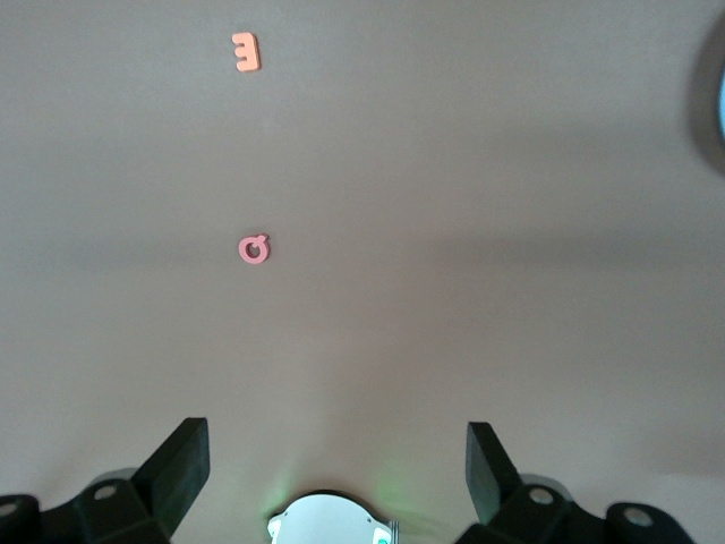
<question>Please tell me the depth of the spot at pixel column 628, row 187 as seen from the camera. [centimeters]</question>
<answer>43.6</answer>
<question>Determine the distance from the spot at pixel column 281, row 213 to the spot at pixel column 460, row 390. [centimeters]</question>
<answer>30.6</answer>
<question>please estimate depth for the spot at pixel column 281, row 213
[centimeters]</question>
<answer>48.2</answer>
<question>How far would I have to move to get from the spot at pixel column 692, row 289 to the spot at pixel column 59, row 139 in a straight line? [centimeters]</question>
<answer>70.6</answer>
<question>The spot at pixel column 460, row 390 is less than 80 centimetres from camera, true? True or false?</question>
<answer>true</answer>
<question>The spot at pixel column 692, row 289 is how far from the camera? [centimeters]</question>
<answer>47.1</answer>
